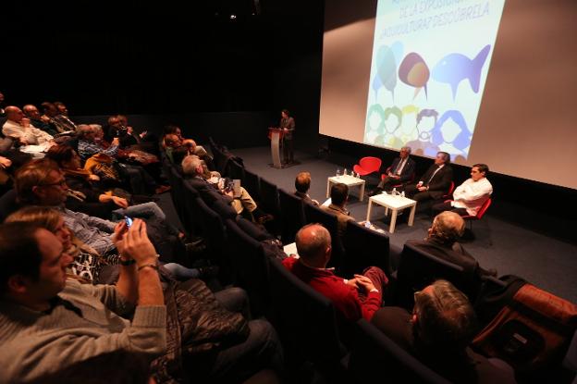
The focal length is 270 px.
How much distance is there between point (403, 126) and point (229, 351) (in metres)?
5.19

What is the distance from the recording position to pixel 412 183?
5082 mm

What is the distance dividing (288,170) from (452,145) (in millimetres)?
3836

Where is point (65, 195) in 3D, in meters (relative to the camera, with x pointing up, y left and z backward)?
(-0.03, 1.52, -1.86)

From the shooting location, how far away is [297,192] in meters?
3.28

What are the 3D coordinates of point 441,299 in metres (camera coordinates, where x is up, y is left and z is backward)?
(-0.42, -0.60, -1.07)

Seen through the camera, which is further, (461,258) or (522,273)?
(522,273)

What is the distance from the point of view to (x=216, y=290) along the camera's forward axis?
2.42m

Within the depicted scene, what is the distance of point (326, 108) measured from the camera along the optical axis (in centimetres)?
737

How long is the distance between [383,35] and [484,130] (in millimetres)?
2725

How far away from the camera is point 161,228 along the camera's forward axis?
279cm

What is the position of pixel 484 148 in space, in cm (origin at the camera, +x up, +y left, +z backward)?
(69, -310, -432)

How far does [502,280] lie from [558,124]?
10.0 feet

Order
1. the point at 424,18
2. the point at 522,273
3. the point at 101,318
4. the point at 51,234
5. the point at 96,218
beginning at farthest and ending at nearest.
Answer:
the point at 424,18, the point at 522,273, the point at 96,218, the point at 101,318, the point at 51,234

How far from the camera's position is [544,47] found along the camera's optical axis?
11.6 feet

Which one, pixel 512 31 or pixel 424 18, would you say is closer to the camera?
pixel 512 31

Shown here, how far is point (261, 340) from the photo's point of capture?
5.06 ft

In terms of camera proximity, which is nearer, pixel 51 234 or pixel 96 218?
pixel 51 234

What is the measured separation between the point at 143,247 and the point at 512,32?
514 centimetres

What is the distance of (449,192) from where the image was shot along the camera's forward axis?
4.57 meters

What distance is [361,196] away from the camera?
5.30 m

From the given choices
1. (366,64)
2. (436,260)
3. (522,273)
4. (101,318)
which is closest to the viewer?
(101,318)

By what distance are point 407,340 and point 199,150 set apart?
4.25 m
